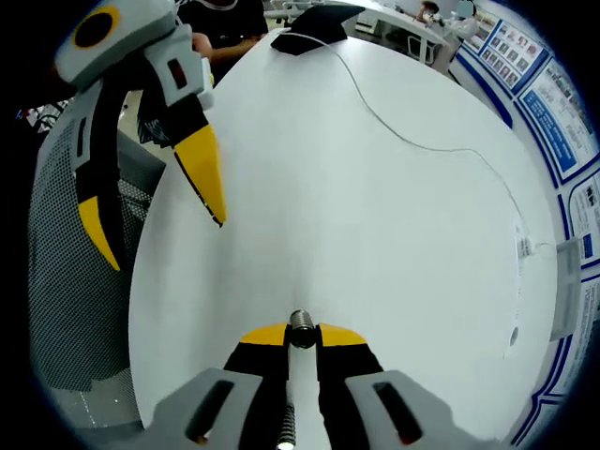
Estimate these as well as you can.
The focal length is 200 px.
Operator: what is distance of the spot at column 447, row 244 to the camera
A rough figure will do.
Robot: I'd estimate 19 cm.
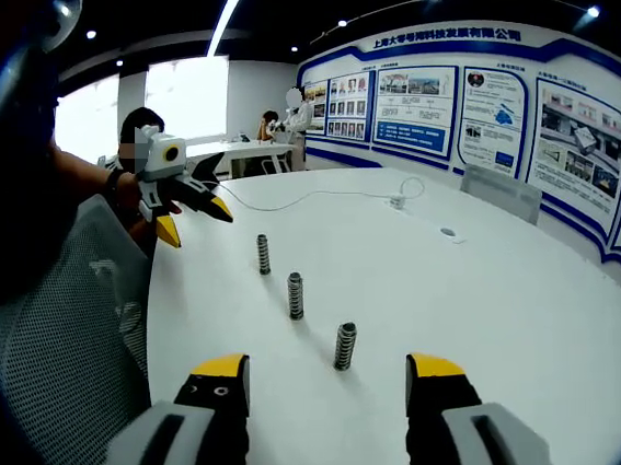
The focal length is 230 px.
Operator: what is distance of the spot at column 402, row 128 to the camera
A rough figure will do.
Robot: I'd estimate 237 cm.
